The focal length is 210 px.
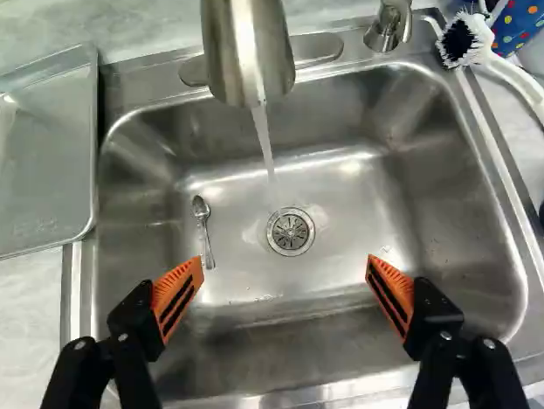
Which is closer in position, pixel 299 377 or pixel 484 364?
pixel 484 364

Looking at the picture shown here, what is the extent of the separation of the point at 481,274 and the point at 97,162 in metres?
0.570

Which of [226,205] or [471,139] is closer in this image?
[471,139]

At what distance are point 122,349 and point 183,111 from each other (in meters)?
0.343

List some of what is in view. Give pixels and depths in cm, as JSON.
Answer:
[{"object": "faucet", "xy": [248, 51], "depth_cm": 10.7}, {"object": "white brush", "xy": [509, 67], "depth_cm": 26.7}, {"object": "metal tray", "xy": [42, 159], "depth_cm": 32.9}, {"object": "small spoon", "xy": [204, 231], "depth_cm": 49.3}, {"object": "sink", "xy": [345, 231], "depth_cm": 47.1}]

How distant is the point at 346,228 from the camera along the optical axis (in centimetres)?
47.1

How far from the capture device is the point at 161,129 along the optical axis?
371 mm

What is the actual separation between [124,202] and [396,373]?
43.7 cm

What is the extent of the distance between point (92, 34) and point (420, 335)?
1.792ft

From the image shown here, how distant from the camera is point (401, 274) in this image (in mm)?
138

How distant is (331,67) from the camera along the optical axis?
12.85 inches

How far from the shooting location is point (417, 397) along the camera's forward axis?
73mm

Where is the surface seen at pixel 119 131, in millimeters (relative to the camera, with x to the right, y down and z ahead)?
(-237, -112, 338)

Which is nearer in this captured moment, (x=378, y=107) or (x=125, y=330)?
(x=125, y=330)

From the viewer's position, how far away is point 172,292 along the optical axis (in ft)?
0.447

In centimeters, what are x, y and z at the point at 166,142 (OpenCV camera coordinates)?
(-19.3, -11.2, 39.6)

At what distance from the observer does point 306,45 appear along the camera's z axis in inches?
13.10

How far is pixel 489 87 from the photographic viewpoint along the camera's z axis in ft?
0.955
